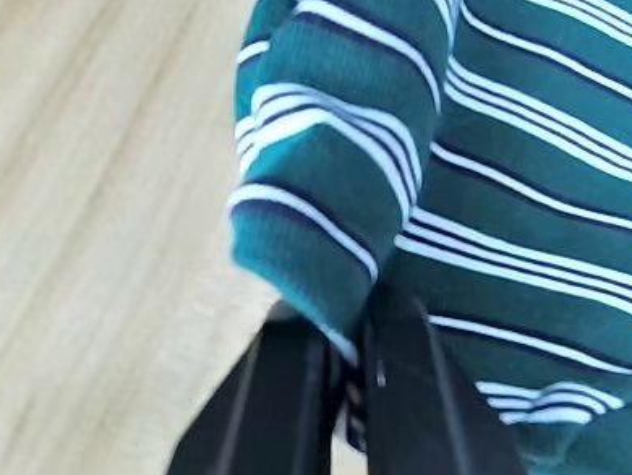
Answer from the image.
> Find the distance between the hem at (324, 222) and the camera.
[A] 8 cm [B] 2 cm [C] 4 cm [D] 5 cm
A
> Could you tell me how far apart the hem at (324, 222) and the point at (266, 86) really are?
[A] 3 cm [B] 1 cm [C] 2 cm [D] 6 cm
A
> What depth would a depth sensor at the camera report for the point at (496, 378)?
[A] 19 cm [B] 11 cm
B
> how much behind the point at (260, 363) is the point at (266, 86)
Measure in centimetres.
2 cm
> What distance separates the point at (491, 205) from the camera?
[A] 1 cm [B] 3 cm [C] 12 cm [D] 6 cm
C
> What distance is the point at (407, 172) from the camera at?
[A] 5 cm [B] 2 cm [C] 1 cm [D] 9 cm
D
> is the camera less than 20 cm away from the point at (258, 154)
[A] No [B] Yes
B
> What distance is the point at (493, 111) from the camera at?
[A] 33 cm [B] 8 cm [C] 20 cm [D] 13 cm
D
